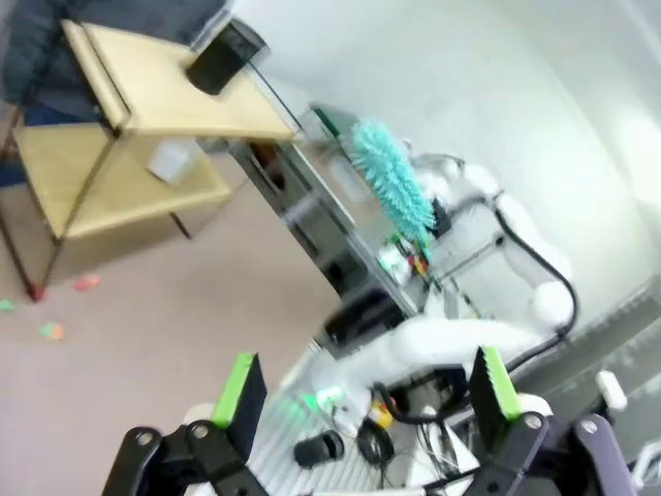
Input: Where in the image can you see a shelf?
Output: (154, 89)
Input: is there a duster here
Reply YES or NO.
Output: YES
